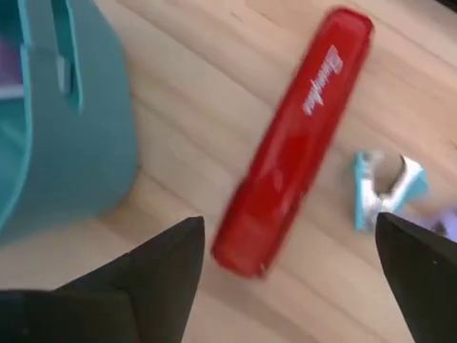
From the end effector's own viewpoint, up or down to point at the red stapler?
That's a move up.
How far the fingers are from the small blue-and-silver staple remover?
It measures 4.3in.
What advance is still needed to bring the fingertips level with the red stapler?
It's 2.6in.
How far do I shift left or right to line up with the red stapler?
Just about 0.2in to the right.
